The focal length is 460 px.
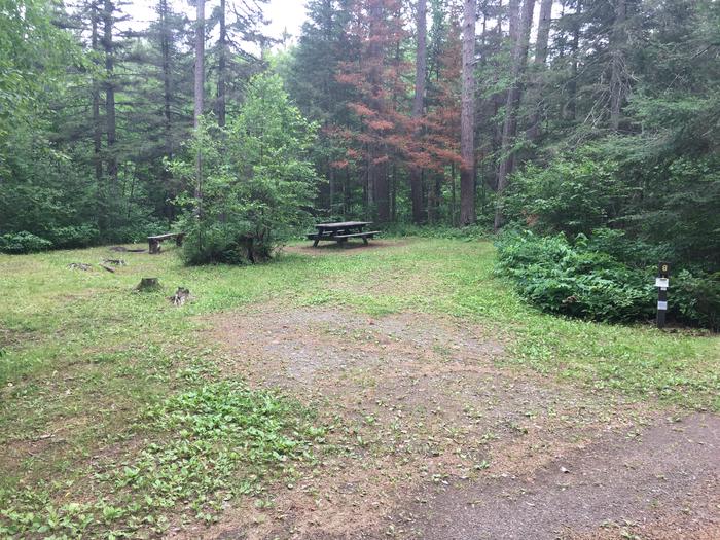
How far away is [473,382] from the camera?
4.36 m

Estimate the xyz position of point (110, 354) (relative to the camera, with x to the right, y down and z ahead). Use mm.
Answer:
(-2634, 891, 4902)

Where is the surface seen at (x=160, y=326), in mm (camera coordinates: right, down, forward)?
(-2554, 726, 5957)

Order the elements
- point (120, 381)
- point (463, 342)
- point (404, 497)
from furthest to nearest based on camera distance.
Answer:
point (463, 342) → point (120, 381) → point (404, 497)

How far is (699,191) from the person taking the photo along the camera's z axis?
20.4 feet

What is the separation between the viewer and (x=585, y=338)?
18.3 ft

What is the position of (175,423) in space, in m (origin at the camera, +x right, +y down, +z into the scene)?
(-1.38, 1.15, 3.47)

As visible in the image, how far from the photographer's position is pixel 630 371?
4594 mm

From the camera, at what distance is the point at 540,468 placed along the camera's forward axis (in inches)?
119

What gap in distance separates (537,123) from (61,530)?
1638 centimetres

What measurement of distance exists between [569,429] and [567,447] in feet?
0.94

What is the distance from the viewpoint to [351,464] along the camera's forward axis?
3.04 m

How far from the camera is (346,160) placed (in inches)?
765

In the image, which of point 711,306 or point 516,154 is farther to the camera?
point 516,154

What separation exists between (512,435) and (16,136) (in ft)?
29.9

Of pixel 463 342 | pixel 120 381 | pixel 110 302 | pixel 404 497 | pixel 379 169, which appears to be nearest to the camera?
pixel 404 497

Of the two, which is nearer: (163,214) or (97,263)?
(97,263)

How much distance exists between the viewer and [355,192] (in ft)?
81.6

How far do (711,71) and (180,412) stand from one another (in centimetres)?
1005

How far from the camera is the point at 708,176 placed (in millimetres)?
6098

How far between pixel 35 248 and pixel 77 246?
5.48 ft

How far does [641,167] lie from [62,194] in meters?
16.6

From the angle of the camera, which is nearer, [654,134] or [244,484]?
[244,484]
